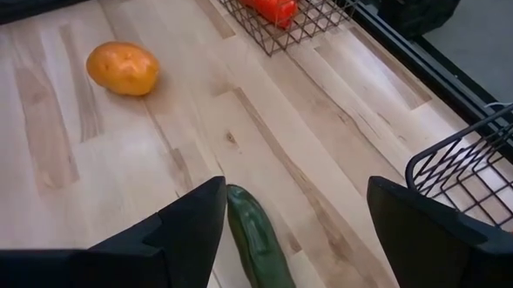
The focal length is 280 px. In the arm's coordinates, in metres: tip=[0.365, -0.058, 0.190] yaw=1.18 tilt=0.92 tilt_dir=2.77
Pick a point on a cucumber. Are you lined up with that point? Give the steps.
Cucumber: at (259, 244)
Going straight down, the gripper lands at: (291, 268)
Gap right in the picture ≈ -0.030 m
Gap up in the picture ≈ 0.016 m
Picture right, in the arm's axes = (cos(yaw), sin(yaw)) = (cos(1.18), sin(1.18)) = (0.381, 0.925)
Picture up, in the arm's axes = (-sin(yaw), cos(yaw)) = (-0.925, 0.381)
Move = gap right × picture right + gap up × picture up = -0.030 × (0.381, 0.925) + 0.016 × (-0.925, 0.381) = (-0.026, -0.022) m
Target = tip + move = (0.365, -0.058) + (-0.026, -0.022) = (0.339, -0.080) m
Length of the move = √((-0.026)² + (-0.022)²) = 0.034 m
Lined up (within 0.02 m)? 0.034 ≥ 0.02, so no
